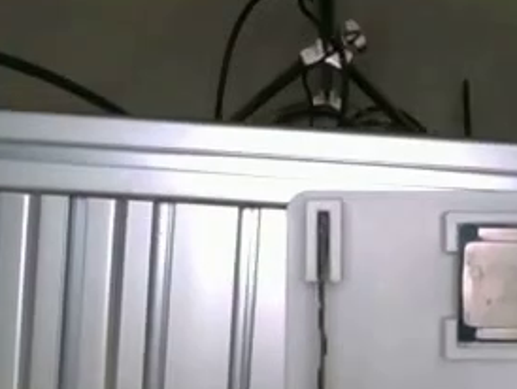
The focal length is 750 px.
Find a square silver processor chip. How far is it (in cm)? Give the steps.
Location: (508, 263)
Opposite edges: (508, 227), (508, 340)
Apparent span = 340 - 227 = 113 px
Real span ≈ 5.0 cm
Depth = focal length * real span / apparent span = 750 * 5.0 / 113 = 33.2 cm
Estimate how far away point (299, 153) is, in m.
0.348
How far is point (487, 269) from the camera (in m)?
0.326
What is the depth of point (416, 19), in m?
1.225
